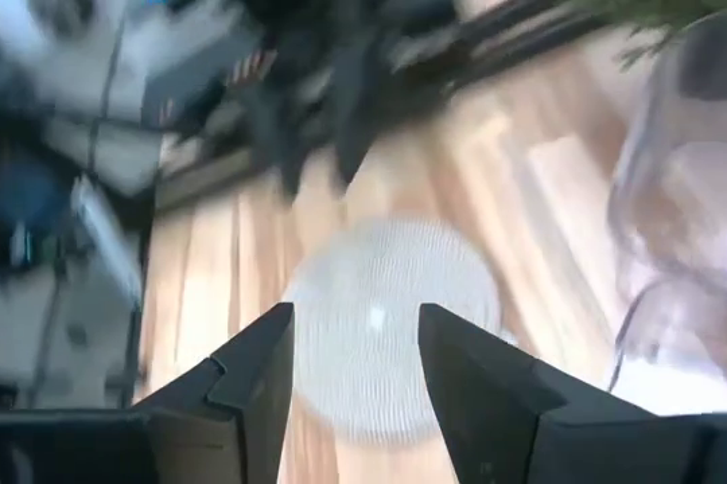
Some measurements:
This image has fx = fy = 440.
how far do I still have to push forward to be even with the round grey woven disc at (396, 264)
26.7 cm
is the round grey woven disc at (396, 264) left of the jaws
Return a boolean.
False
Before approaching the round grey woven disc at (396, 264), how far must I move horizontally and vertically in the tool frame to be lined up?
Right 6.2 cm, down 9.9 cm
